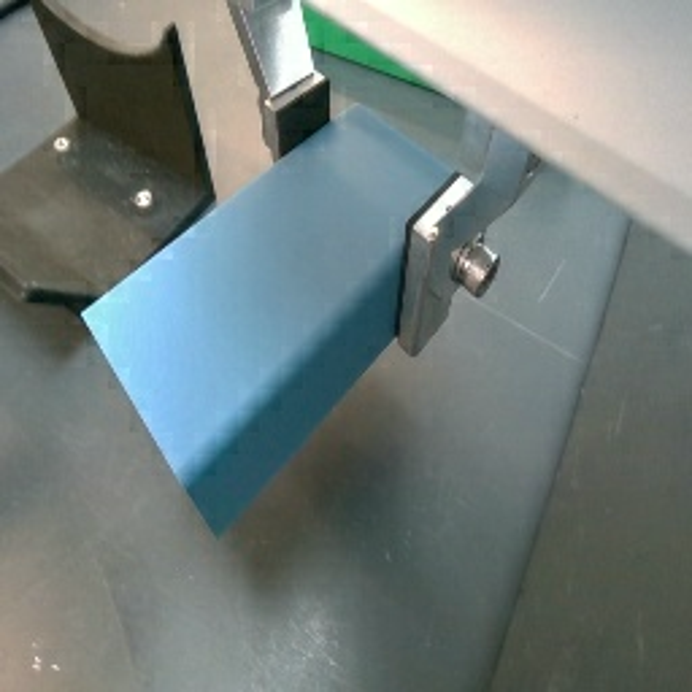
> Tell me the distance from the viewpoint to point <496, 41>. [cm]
6.7 centimetres
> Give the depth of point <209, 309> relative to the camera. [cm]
11.2 centimetres
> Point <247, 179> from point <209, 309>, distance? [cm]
16.4 centimetres
